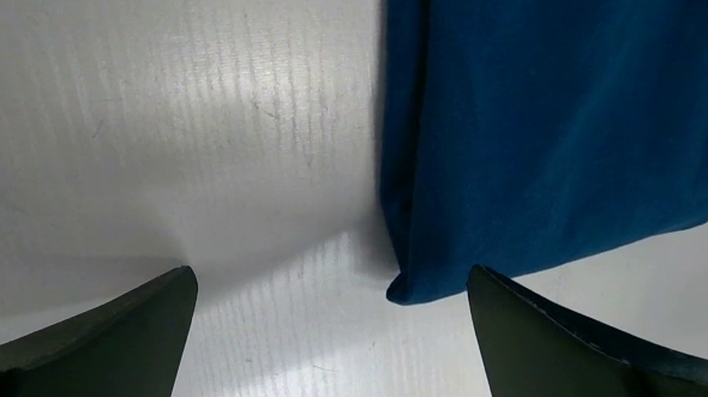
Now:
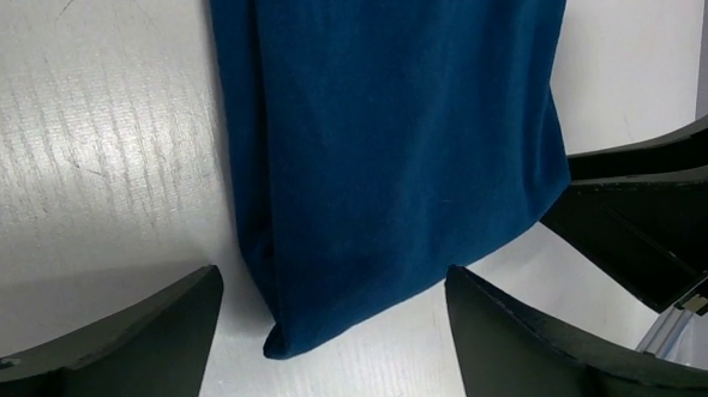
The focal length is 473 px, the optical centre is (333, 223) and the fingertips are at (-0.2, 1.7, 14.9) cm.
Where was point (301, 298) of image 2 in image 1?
[430, 253]
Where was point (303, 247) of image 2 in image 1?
[436, 206]
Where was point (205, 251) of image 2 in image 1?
[349, 195]
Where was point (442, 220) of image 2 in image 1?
[584, 202]
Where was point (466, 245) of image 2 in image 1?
[604, 232]
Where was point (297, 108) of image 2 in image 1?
[451, 74]
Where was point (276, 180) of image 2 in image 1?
[421, 140]
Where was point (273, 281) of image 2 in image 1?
[403, 232]
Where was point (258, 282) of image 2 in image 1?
[392, 232]
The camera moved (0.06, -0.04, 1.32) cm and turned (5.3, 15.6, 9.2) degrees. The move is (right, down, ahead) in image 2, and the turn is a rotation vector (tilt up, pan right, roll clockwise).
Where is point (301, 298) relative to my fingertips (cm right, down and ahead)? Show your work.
Same point in image 1: (430, 253)
Lens distortion: small
With the camera's turn undone = (430, 253) rotated by (-5.3, -15.6, -9.2) degrees = (308, 291)
Disparity in x = 308 - 301 = 7 px, too small to triangulate
Depth ~ 15.4 cm
Right of the camera = (x - centre x) * depth / focal length = (301 - 333) * 15.4 / 473 = -1.0 cm
Down from the camera = (y - centre y) * depth / focal length = (298 - 223) * 15.4 / 473 = 2.4 cm
Offset = (right, down, depth) - fingertips = (-1.0, 2.4, 15.4) - (-0.2, 1.7, 14.9) = (-0.8, 0.7, 0.5) cm
Would closing now pinch that exact spot? yes
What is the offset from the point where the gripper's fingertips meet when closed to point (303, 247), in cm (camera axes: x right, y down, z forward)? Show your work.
Same point in image 1: (436, 206)
Lens distortion: small
With the camera's turn undone = (436, 206) rotated by (-5.3, -15.6, -9.2) degrees = (306, 244)
Disparity in x = 306 - 303 = 3 px, too small to triangulate
Depth ~ 15.4 cm
Right of the camera = (x - centre x) * depth / focal length = (303 - 333) * 15.4 / 473 = -1.0 cm
Down from the camera = (y - centre y) * depth / focal length = (247 - 223) * 15.4 / 473 = 0.8 cm
Offset = (right, down, depth) - fingertips = (-1.0, 0.8, 15.4) - (-0.2, 1.7, 14.9) = (-0.8, -0.9, 0.5) cm
Would closing now pinch that exact spot? maybe
